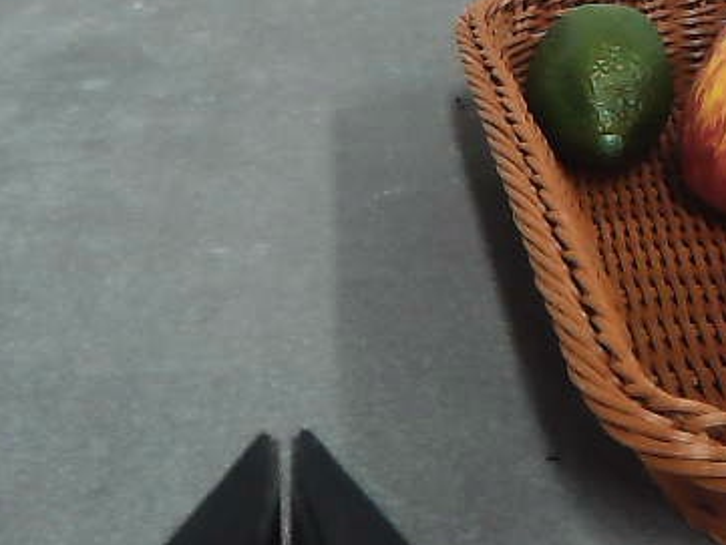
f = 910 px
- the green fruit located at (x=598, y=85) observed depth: 0.354 metres.
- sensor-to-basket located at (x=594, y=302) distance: 0.233 metres.
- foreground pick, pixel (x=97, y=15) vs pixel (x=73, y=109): Pixel (x=73, y=109).
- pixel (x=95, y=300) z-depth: 0.348 metres.
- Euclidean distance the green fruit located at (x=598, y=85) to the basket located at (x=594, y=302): 0.148 metres.
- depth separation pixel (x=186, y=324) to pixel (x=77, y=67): 0.215 metres.
